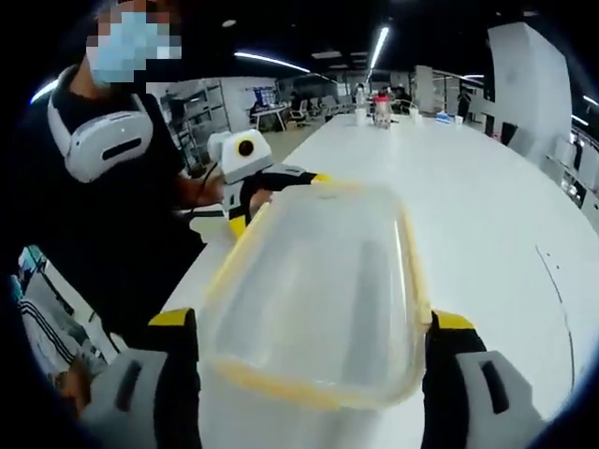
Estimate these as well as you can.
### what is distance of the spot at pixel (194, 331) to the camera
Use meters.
Depth: 0.080 meters.

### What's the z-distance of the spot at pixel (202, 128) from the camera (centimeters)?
About 349.8 centimeters.

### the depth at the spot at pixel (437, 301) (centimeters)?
Looks like 16.3 centimeters.

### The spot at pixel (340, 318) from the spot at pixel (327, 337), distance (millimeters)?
Looks like 22 millimeters.

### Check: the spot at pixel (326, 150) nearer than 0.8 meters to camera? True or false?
true

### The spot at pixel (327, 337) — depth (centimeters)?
Close to 15.5 centimeters.

